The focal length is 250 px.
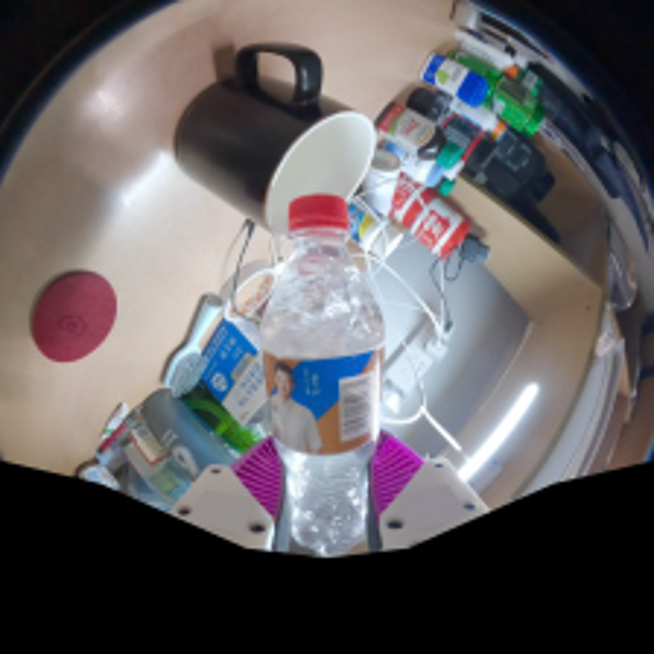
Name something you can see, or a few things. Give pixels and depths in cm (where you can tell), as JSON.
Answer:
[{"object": "dark jug", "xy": [240, 135], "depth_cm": 9.3}, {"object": "water bottle", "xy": [316, 366]}, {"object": "white bowl", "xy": [325, 162], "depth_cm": 12.7}, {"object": "counter", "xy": [118, 220]}]

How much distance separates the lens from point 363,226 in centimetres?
34.1

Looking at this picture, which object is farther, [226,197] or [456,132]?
[456,132]

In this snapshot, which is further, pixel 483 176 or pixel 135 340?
pixel 483 176

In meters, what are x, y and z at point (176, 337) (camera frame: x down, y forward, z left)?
(0.015, 0.288, 0.196)

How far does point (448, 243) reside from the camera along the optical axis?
0.44 metres

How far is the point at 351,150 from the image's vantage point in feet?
0.43

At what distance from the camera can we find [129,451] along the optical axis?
275mm

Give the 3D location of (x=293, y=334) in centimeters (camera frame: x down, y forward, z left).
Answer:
(0.3, 8.7, 1.2)

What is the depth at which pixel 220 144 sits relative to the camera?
0.324 feet

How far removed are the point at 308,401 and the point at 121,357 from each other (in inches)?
10.00

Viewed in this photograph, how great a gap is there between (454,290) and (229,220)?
1.925 ft

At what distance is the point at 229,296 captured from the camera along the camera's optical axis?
0.32m

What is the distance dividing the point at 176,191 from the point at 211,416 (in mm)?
373

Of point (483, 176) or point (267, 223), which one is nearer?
point (267, 223)

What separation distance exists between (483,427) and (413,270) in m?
0.42

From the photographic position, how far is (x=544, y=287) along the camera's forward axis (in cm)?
37.7

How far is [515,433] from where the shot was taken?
0.27 meters
